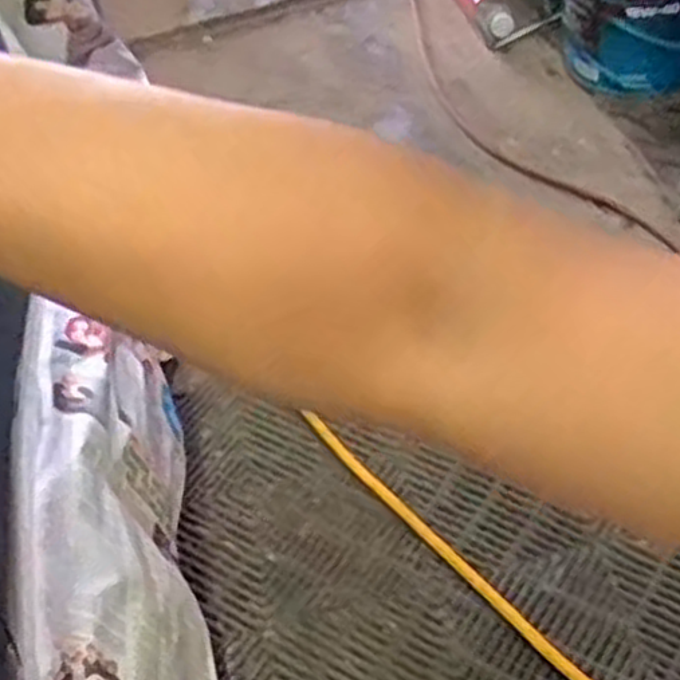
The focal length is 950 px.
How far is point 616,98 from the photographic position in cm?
167.6

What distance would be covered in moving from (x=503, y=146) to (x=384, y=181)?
1.423 meters

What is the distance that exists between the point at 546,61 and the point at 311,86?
488 millimetres

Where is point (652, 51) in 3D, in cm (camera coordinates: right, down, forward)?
(51.6, -47.1, 157.4)

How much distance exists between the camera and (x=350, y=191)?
0.280 m

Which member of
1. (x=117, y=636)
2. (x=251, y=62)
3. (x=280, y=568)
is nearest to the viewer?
(x=117, y=636)

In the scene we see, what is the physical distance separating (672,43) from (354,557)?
38.75 inches

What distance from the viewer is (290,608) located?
1117 millimetres

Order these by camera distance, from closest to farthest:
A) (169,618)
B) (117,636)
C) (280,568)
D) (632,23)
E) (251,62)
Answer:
(117,636) < (169,618) < (280,568) < (632,23) < (251,62)

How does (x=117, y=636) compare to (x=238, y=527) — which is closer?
(x=117, y=636)

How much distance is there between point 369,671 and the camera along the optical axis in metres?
1.039

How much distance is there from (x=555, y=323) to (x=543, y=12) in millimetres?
1662

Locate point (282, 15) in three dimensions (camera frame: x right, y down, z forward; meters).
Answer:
(-0.119, -0.701, 2.177)

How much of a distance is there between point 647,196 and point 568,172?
5.84 inches

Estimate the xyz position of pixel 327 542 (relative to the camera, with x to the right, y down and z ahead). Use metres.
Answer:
(-0.015, 0.252, 1.164)

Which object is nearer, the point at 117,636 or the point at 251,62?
the point at 117,636

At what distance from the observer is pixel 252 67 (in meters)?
2.089

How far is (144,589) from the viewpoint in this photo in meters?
0.887

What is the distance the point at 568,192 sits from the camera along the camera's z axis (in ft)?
5.183

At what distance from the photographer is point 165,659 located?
2.870 ft

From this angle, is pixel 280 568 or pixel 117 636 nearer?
pixel 117 636

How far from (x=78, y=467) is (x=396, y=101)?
117.5cm

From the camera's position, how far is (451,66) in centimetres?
181.1
